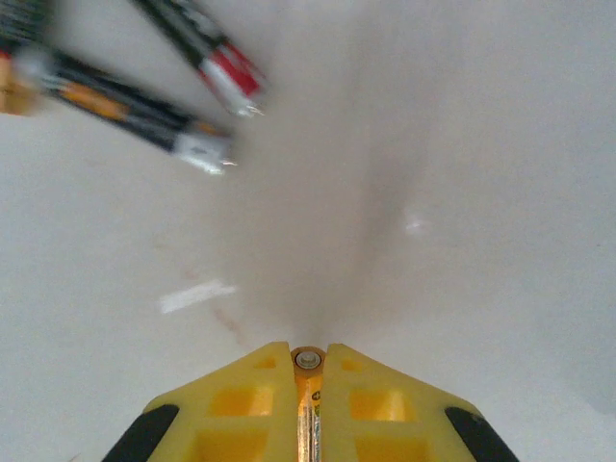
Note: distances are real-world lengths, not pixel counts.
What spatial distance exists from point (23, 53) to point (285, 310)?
0.080m

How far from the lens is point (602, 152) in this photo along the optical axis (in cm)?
8.5

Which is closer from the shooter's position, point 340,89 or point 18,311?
point 340,89

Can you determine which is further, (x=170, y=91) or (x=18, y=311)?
(x=18, y=311)

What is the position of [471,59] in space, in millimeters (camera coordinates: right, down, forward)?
(34, -36, 78)

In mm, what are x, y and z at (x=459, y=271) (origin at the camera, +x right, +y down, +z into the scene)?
(39, 10, 97)

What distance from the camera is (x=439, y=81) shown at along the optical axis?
0.079 metres

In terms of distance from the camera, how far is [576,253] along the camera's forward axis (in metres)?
0.094

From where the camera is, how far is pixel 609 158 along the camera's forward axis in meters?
0.085

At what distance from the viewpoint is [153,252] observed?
96 millimetres

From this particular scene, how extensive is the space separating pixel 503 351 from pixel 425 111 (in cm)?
7.2

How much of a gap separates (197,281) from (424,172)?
6.3 cm

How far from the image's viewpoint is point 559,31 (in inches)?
2.97

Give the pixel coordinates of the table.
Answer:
[462, 192]

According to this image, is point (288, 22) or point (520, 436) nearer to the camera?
point (288, 22)

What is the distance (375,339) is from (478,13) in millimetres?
81

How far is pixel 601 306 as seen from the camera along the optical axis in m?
0.100

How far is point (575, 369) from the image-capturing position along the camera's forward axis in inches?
4.28
